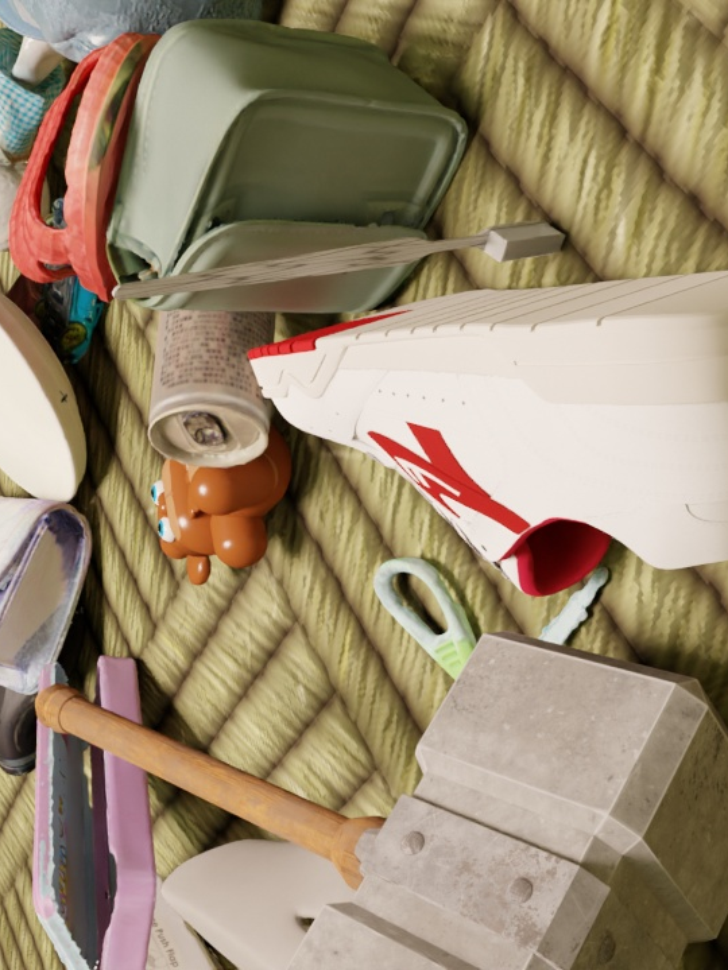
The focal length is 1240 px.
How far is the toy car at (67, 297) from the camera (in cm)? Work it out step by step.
Edge pixels: (54, 199), (76, 364)
Actual size across the line of sight: about 10.2 cm
Apparent size = sqrt((76 - 54)^2 + (364 - 199)^2) = 166 px
Distance = focal length * actual size / apparent size = 1240 * 10.2 / 166 = 76.2 cm
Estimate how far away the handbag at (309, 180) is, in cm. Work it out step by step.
Edge pixels: (120, 166), (458, 166)
Actual size across the line of sight: about 13.4 cm
Apparent size = 458 - 120 = 338 px
Distance = focal length * actual size / apparent size = 1240 * 13.4 / 338 = 49.2 cm
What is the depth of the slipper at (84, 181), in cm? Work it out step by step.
Edge pixels: (145, 33), (101, 301)
Actual size across the line of sight: about 12.8 cm
Apparent size = sqrt((145 - 101)^2 + (301 - 33)^2) = 272 px
Distance = focal length * actual size / apparent size = 1240 * 12.8 / 272 = 58.4 cm
